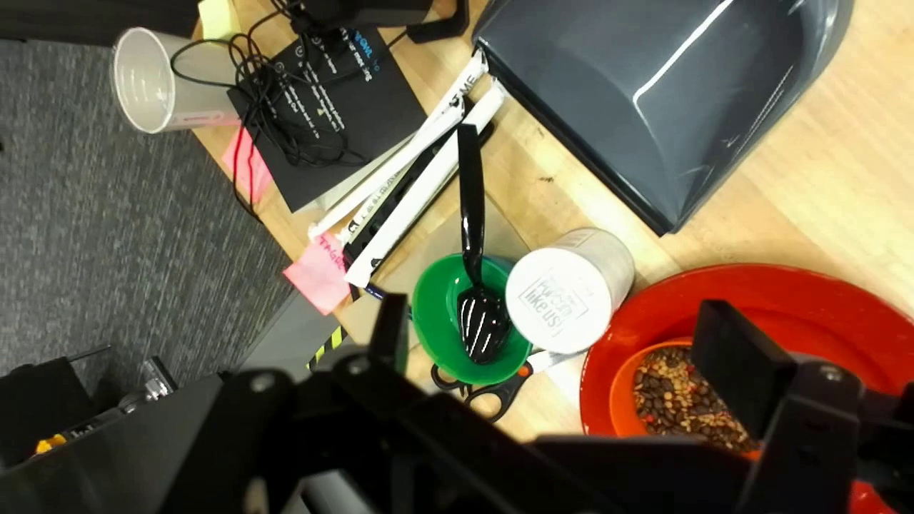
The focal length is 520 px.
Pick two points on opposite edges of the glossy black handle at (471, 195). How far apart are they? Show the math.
Actual span ≈ 13.4 cm
Opposite edges: (469, 124), (475, 285)
Apparent span = √((475 − 469)² + (285 − 124)²) = 161 px
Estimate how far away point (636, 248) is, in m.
0.43
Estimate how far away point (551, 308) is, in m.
0.38
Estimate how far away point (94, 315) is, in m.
2.89
